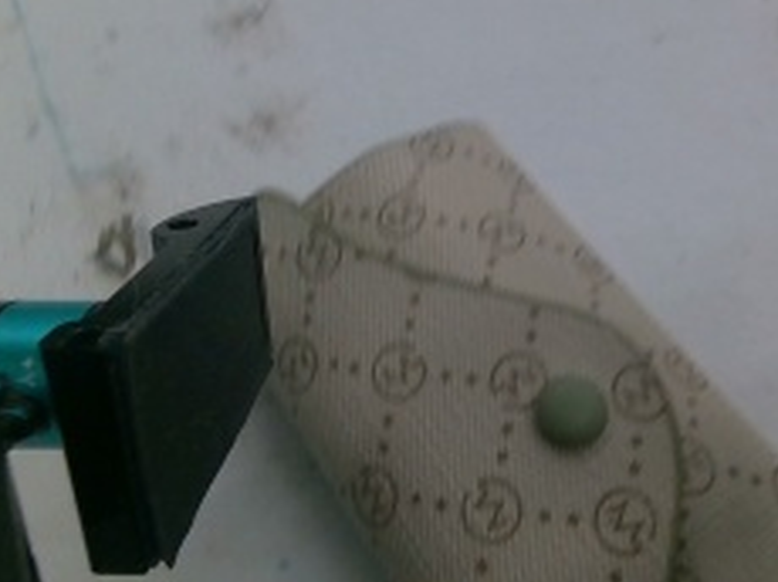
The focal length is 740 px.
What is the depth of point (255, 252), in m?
0.10
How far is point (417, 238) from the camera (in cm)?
12.8
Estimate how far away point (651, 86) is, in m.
0.19
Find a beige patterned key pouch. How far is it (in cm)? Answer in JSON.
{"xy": [641, 529], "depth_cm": 10.1}
